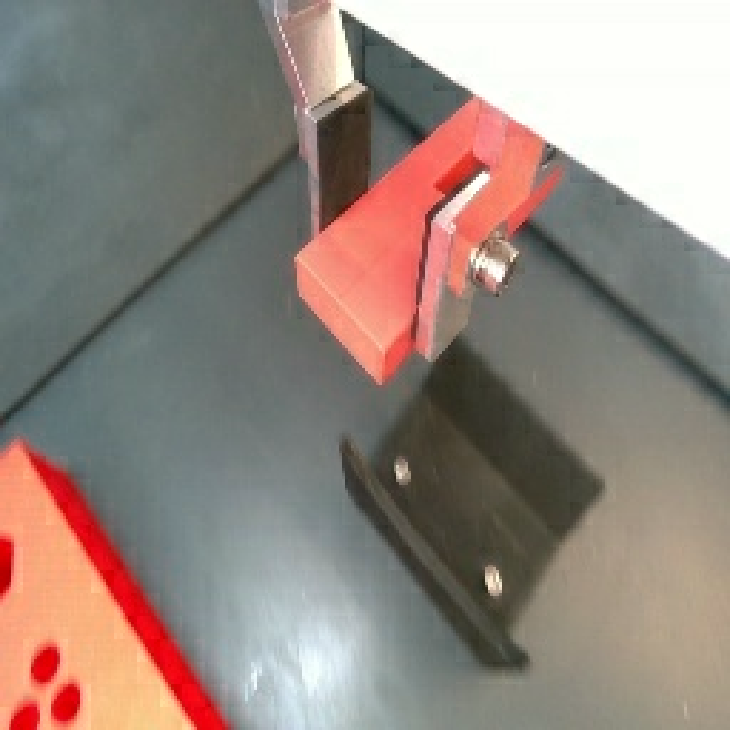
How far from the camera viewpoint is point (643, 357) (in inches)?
13.15

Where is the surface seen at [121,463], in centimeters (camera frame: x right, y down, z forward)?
(-16.9, 5.1, 31.8)

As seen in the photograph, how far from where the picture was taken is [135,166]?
345mm

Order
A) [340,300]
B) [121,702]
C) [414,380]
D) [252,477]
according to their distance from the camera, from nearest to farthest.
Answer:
1. [340,300]
2. [121,702]
3. [252,477]
4. [414,380]

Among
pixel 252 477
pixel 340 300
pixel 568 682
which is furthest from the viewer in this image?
pixel 252 477

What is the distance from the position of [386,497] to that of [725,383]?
259 mm

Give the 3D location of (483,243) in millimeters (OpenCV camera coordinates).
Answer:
(31, -23, 110)

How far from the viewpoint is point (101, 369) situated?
345 millimetres

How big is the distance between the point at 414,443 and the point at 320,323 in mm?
104

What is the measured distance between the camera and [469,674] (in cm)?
26.7

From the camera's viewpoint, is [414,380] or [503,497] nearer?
[503,497]

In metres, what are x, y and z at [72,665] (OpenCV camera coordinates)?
(-0.147, 0.116, 0.229)

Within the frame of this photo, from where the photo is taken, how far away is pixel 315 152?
13.8 centimetres

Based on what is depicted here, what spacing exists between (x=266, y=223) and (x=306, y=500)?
187mm

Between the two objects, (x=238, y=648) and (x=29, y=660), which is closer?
(x=29, y=660)

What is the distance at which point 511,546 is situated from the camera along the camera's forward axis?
28.4cm

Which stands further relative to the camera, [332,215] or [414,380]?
[414,380]

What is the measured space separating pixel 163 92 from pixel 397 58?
0.21m

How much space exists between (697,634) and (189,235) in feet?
1.37

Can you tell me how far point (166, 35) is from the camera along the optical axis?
1.123ft

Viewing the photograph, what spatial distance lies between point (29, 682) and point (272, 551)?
13.4 cm

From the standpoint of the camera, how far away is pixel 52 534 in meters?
0.25

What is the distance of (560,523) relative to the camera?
0.28 meters
